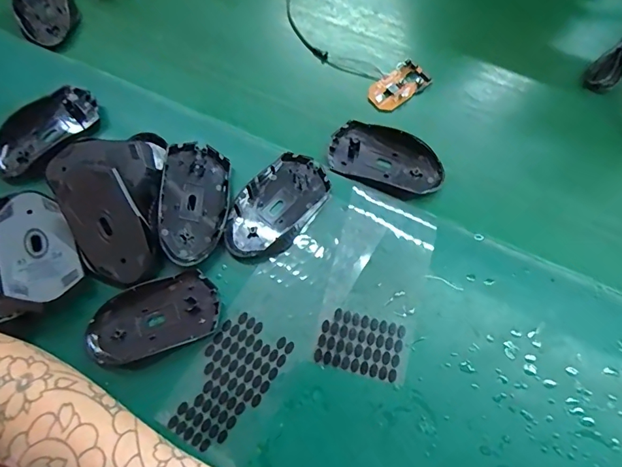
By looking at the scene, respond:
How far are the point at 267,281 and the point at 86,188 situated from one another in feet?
0.569

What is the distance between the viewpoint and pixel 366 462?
13.29 inches

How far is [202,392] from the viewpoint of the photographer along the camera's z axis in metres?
0.356

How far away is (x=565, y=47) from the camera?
2.007ft

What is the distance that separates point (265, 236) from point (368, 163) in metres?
0.128

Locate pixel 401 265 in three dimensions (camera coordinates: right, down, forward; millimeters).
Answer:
(82, 29, 387)

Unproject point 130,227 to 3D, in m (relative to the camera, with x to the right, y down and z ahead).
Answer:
(-0.157, -0.005, 0.371)

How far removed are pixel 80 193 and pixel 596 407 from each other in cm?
46.6

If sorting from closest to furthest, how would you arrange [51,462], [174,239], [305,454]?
[51,462] → [305,454] → [174,239]

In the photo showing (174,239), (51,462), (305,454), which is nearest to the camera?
(51,462)

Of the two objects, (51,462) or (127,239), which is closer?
(51,462)

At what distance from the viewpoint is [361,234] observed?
39.1 cm

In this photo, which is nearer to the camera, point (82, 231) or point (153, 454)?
point (153, 454)

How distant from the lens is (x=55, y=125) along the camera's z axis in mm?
443

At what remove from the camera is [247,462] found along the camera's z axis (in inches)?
13.46

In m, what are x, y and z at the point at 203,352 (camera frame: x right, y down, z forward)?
(-0.092, 0.102, 0.367)

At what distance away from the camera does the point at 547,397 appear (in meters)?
0.353

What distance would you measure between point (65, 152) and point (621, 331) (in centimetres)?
53.0

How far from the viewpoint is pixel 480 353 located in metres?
0.363

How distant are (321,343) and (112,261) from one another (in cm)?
19.5

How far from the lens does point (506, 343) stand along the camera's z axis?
0.366 meters

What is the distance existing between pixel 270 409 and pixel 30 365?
184mm
